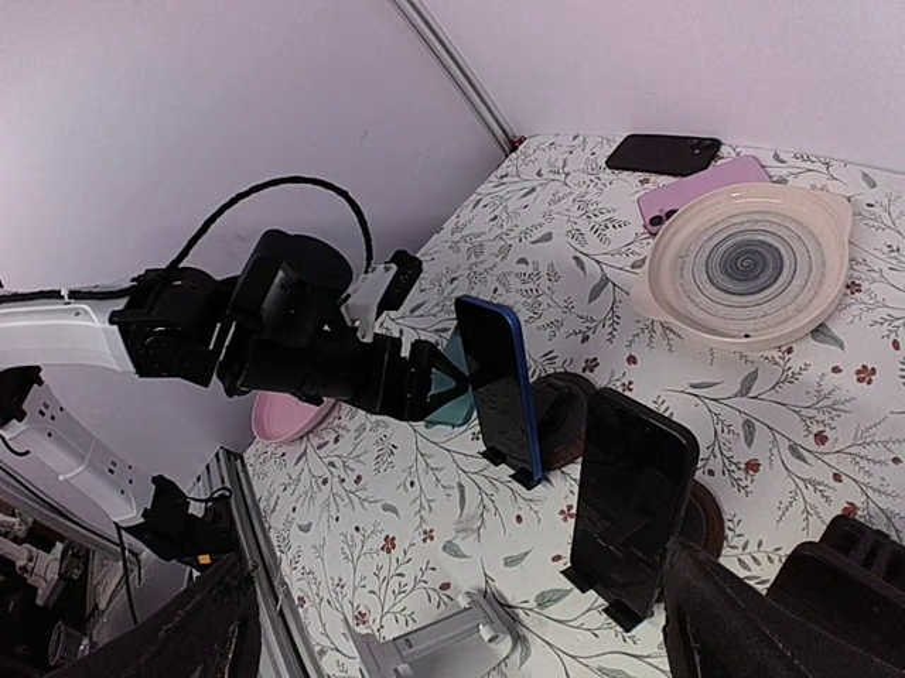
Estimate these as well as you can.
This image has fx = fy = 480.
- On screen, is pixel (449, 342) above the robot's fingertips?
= yes
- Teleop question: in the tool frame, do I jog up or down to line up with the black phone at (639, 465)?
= down
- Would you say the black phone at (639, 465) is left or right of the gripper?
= right
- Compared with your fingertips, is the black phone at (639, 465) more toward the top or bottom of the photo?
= top
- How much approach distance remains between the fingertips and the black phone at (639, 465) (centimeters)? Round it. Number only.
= 11
